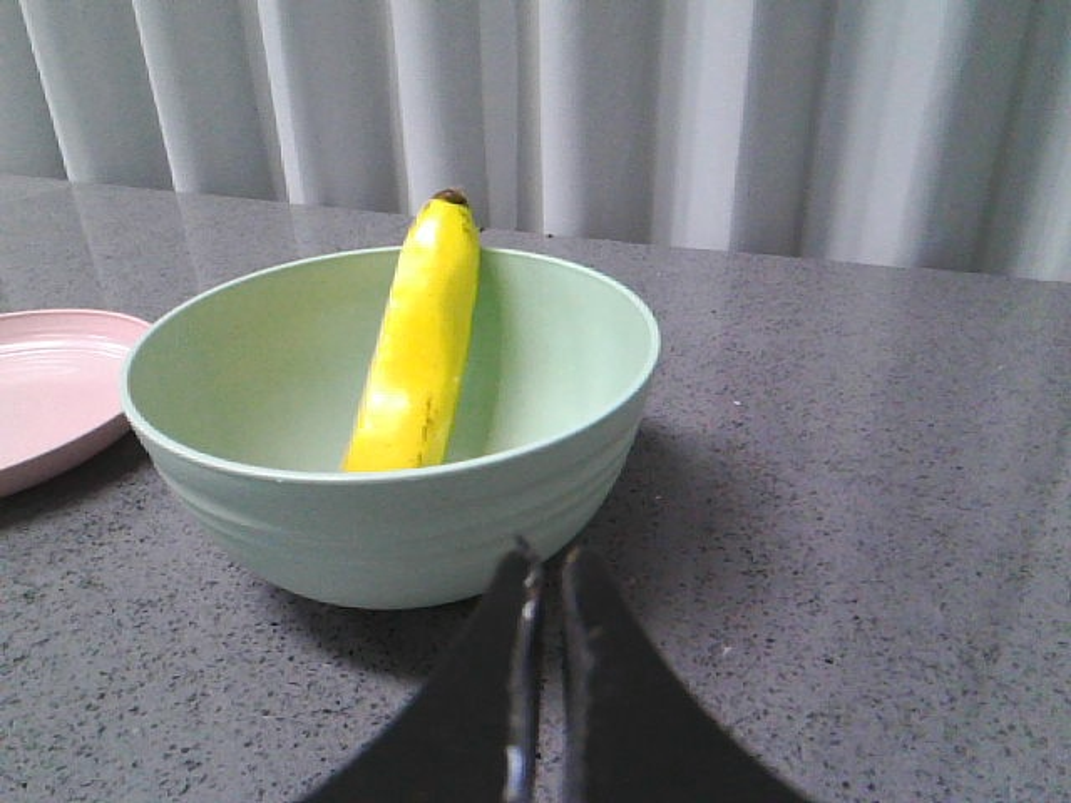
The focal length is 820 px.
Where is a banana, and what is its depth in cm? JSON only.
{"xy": [404, 425], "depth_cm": 33.4}
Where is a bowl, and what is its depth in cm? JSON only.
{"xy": [243, 380], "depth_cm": 35.9}
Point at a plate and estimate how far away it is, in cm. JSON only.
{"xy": [61, 355], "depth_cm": 49.7}
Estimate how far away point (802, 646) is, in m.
0.295
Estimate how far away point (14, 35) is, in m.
0.881
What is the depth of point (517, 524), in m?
0.259
